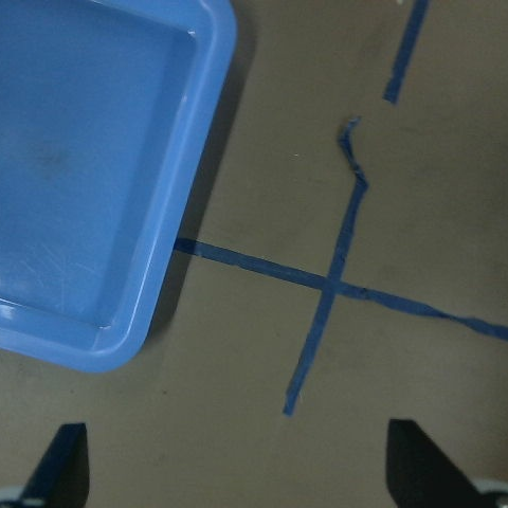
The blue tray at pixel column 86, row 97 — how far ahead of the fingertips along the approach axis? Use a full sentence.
Along where the gripper points, the separation between its tips and the blue tray at pixel column 86, row 97 is 193 mm.
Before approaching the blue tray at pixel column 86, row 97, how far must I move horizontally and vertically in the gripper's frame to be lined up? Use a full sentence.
The sideways and vertical offset from the gripper's axis to the blue tray at pixel column 86, row 97 is 90 mm left and 149 mm up.
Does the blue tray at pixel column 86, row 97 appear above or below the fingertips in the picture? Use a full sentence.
In the picture, the blue tray at pixel column 86, row 97 is above the fingertips.
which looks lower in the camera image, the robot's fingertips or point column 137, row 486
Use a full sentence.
Point column 137, row 486 is lower in the camera image.
